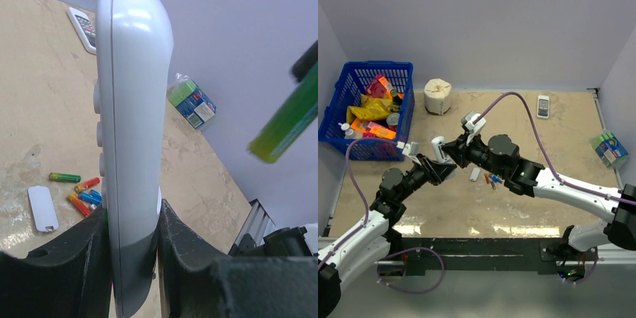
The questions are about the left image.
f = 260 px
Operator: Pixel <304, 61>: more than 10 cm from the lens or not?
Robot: No
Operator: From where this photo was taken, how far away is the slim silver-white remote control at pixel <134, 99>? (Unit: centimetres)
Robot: 7.1
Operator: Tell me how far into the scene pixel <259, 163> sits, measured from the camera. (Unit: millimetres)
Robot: 775
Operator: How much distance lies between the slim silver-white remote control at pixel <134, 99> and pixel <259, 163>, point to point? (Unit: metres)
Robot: 0.768
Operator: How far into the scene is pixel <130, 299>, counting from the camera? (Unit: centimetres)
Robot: 11.6
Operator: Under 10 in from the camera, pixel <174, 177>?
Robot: No
